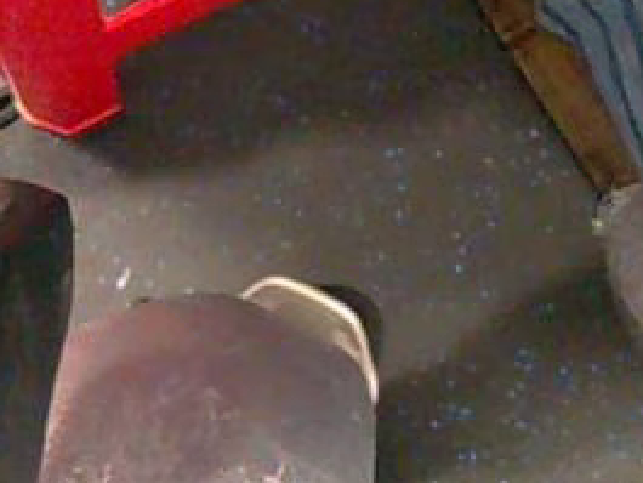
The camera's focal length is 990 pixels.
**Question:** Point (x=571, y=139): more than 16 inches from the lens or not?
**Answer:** yes

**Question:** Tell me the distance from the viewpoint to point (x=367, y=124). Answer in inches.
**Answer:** 25.8 inches

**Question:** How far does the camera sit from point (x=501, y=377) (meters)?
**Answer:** 0.659 meters

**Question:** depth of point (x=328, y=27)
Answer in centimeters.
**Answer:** 65.7 centimeters

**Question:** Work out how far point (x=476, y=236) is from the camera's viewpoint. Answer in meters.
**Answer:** 0.657 meters

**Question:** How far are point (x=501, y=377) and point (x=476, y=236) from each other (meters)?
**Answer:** 0.093 meters

